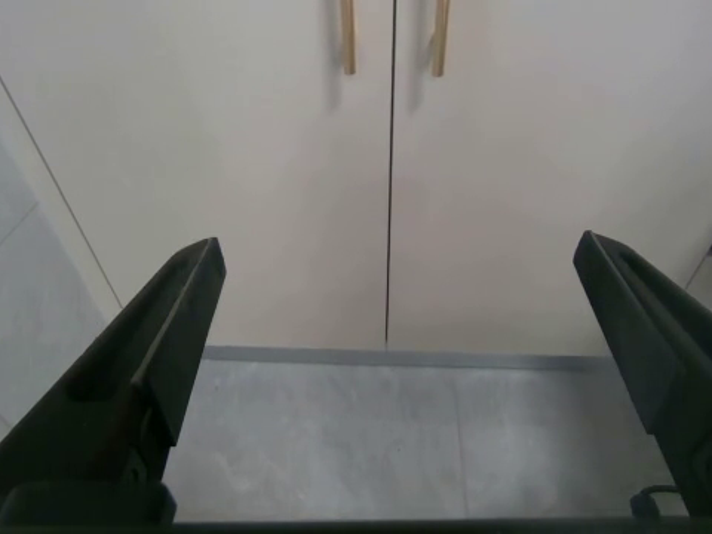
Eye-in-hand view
Let me know the depth of the cabinet doors at 516,177.

21.0 inches.

Say the depth of the surface at 709,166.

20.0 inches.

So how far away from us is the surface at 309,322 in this picture?

28.6 inches.

